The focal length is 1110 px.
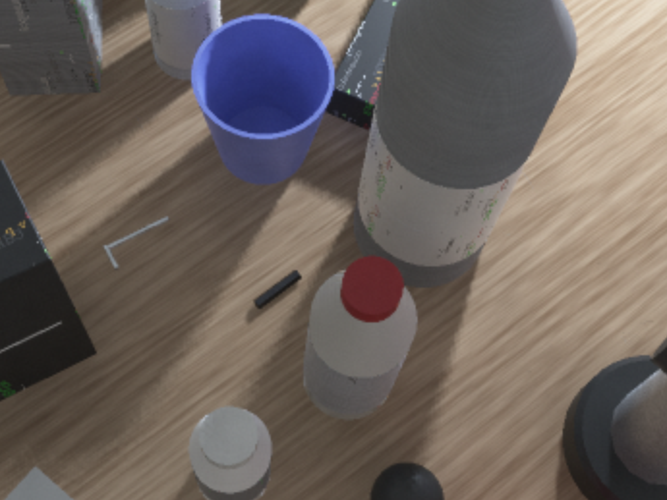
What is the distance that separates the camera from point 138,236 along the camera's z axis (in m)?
0.717

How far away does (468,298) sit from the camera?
716mm

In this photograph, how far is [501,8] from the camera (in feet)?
1.520

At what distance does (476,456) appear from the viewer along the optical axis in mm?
679

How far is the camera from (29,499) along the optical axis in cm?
61.2

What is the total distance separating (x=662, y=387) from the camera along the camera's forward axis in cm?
57.1

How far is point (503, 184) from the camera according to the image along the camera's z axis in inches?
22.98

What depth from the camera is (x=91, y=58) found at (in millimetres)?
712
